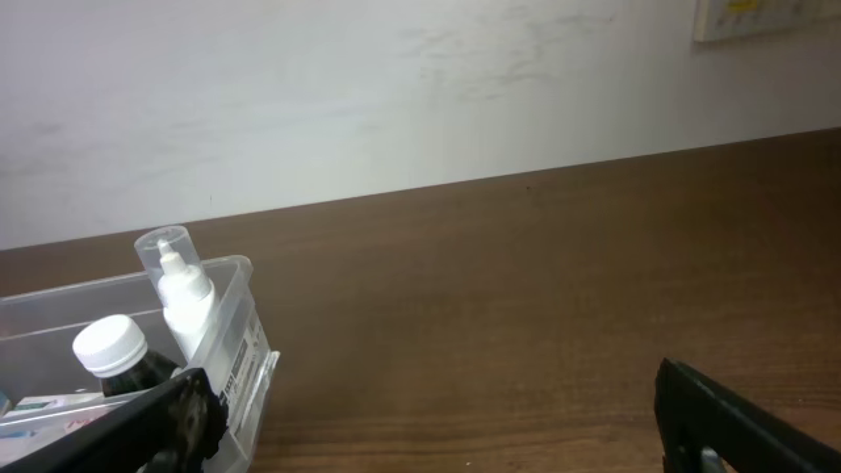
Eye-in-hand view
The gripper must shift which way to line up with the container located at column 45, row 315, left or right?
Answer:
I'd say left.
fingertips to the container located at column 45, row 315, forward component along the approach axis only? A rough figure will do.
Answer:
That'd be 20 centimeters.
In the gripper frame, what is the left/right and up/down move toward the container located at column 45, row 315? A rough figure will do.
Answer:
Move 29 centimeters left and 12 centimeters down.
